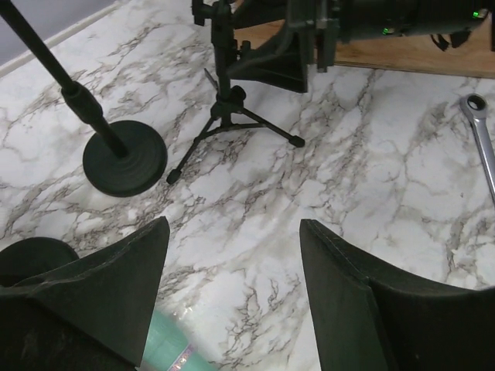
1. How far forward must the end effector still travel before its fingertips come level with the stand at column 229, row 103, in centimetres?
22.9 centimetres
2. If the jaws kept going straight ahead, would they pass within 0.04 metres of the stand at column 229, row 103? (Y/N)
N
